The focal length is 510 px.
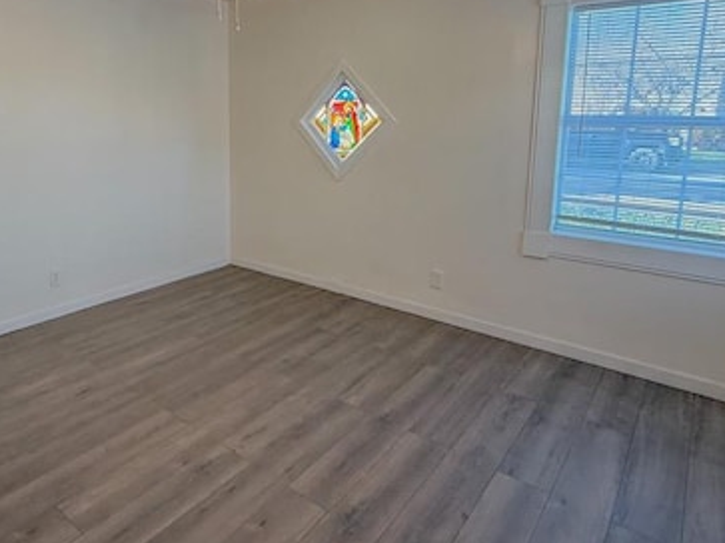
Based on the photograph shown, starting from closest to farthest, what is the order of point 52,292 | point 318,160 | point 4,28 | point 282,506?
point 282,506
point 4,28
point 52,292
point 318,160

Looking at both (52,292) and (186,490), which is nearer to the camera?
(186,490)

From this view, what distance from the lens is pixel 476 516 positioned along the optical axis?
7.47 feet

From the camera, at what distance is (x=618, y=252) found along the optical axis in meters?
3.34

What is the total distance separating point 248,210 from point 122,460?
9.75 feet

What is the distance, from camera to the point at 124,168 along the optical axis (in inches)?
152

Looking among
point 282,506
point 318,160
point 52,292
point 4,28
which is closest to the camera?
point 282,506

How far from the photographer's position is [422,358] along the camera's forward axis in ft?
11.4

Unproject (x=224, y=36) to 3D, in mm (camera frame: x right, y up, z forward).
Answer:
(-1303, 2222, 4441)

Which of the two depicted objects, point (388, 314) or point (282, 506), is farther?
point (388, 314)

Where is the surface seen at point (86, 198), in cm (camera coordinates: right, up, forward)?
(-214, 56, 362)

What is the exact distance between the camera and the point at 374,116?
396 cm

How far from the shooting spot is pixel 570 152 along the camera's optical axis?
3386 mm

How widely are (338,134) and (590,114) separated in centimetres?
181

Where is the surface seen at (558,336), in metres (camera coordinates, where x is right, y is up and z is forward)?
(1.19, -0.37, 3.68)

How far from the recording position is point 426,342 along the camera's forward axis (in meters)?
3.72

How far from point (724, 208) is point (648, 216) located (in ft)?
1.08

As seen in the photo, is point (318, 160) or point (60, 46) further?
point (318, 160)

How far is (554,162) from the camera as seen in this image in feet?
11.2

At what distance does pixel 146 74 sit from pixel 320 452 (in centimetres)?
315

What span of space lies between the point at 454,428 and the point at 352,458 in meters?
0.58

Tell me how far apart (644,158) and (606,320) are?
981 millimetres

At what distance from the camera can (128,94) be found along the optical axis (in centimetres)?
371
